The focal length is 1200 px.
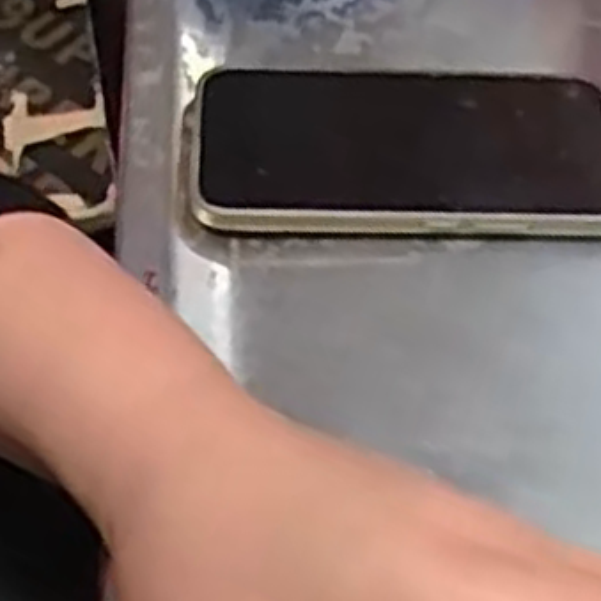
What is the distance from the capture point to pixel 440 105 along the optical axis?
0.438m

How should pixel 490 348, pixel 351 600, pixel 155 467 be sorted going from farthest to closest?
pixel 490 348
pixel 155 467
pixel 351 600

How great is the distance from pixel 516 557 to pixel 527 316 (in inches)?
7.22

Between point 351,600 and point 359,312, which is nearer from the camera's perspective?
point 351,600

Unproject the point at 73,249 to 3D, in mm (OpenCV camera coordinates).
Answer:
(-59, -14, 315)

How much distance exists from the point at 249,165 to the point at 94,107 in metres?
0.278

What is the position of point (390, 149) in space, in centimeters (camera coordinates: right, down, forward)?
(3.2, -5.4, 42.5)

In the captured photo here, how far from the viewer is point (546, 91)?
446mm

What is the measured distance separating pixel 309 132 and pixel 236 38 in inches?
2.67

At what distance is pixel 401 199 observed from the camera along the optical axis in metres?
0.410

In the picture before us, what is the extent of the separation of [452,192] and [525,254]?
34 mm

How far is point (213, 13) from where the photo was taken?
481mm

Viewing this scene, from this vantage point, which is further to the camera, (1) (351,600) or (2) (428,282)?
(2) (428,282)

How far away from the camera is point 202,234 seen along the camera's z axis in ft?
1.353

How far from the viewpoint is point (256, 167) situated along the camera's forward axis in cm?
41.6

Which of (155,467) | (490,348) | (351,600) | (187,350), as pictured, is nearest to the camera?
(351,600)

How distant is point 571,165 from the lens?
420 mm

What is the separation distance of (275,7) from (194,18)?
33mm

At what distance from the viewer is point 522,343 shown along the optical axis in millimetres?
403

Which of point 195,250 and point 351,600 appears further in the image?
point 195,250

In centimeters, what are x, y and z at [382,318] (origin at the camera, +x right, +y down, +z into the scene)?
(2.8, 0.6, 41.1)

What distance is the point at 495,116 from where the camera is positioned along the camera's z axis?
435 millimetres

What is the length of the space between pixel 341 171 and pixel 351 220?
1.9 centimetres
